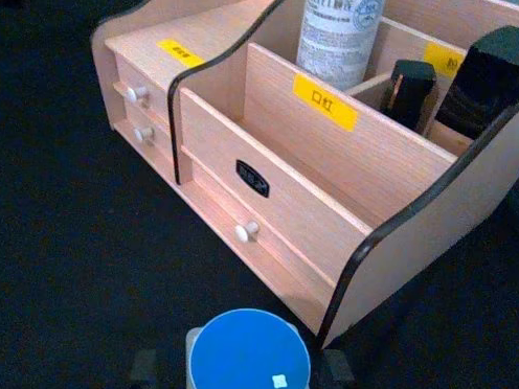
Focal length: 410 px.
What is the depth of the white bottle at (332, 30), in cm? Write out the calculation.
Real span ~ 4.3 cm
Endpoints: (302, 26), (375, 37)
Span in the image = sqrt((375 - 302)**2 + (37 - 26)**2) = 74 px
Distance from the camera = focal length * real span / span in the image = 410 * 4.3 / 74 = 23.8 cm
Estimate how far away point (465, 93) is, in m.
0.197
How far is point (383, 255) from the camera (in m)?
0.194
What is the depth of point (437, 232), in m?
0.237
